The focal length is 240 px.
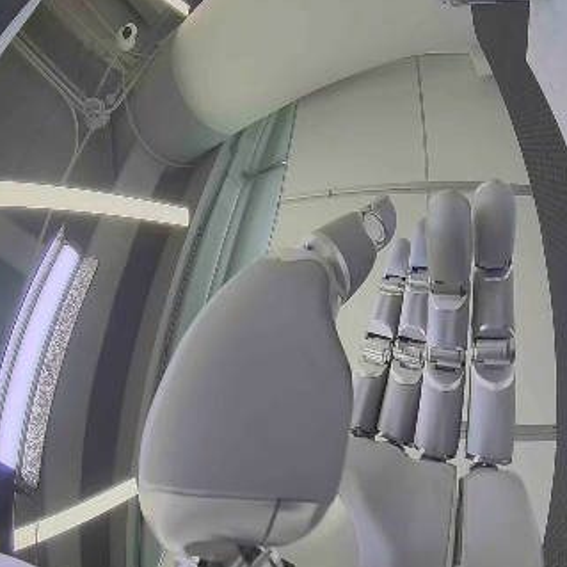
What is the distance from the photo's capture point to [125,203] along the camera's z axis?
47.07 inches

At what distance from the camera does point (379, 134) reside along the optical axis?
1177 mm

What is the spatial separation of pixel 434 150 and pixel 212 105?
1349 mm

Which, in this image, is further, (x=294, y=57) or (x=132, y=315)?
(x=132, y=315)

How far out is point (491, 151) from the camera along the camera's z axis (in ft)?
2.619

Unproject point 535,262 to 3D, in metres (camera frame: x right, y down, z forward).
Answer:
(0.996, -0.086, 0.614)

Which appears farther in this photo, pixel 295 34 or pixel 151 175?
pixel 151 175

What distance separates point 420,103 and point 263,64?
88.7 cm

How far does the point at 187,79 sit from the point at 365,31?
1.042 m

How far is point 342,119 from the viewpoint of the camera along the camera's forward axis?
4.448 feet

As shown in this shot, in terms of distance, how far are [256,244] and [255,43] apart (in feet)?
3.648

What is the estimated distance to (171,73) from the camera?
1.248 m

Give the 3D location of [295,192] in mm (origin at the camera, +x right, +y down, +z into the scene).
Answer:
(67, -440, 1428)

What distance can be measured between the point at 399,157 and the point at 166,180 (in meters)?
1.748

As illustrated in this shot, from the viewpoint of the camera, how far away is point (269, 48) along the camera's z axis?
107.6 cm

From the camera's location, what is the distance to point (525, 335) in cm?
59.7

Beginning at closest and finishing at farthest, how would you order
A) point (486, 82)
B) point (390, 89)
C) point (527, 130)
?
point (527, 130)
point (486, 82)
point (390, 89)

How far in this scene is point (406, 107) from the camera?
3.646 feet

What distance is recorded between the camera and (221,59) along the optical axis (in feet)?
3.792

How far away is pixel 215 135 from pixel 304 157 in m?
0.692

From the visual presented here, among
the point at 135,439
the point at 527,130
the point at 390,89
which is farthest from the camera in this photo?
the point at 135,439

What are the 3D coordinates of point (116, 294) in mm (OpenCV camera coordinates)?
(-1326, 52, 1702)

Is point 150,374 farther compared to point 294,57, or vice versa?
point 150,374
